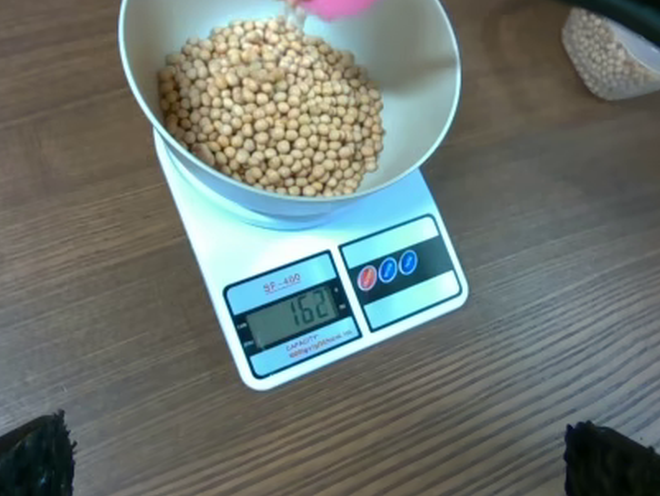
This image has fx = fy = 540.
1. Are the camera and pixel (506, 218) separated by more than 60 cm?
no
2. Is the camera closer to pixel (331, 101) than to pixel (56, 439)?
no
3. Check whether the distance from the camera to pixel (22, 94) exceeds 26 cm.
yes
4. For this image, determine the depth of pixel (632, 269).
Somewhere near 38.8 cm.
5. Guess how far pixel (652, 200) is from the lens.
Pixel (652, 200) sits about 41.1 cm away.
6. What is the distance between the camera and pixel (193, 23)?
It's 30.4 cm away.
